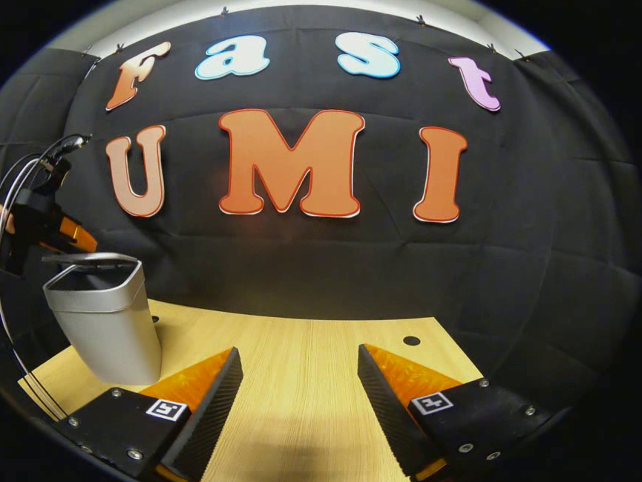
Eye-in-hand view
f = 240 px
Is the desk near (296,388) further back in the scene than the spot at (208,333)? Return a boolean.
false
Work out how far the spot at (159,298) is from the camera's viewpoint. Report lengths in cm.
The camera is 69.8 cm from the spot at (159,298).
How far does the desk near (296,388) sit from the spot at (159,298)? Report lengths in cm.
Somewhere around 61.5 cm.
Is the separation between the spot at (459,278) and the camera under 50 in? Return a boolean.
true
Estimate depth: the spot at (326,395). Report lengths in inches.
16.1 in from the camera.
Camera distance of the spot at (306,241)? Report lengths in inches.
About 24.6 in from the camera.
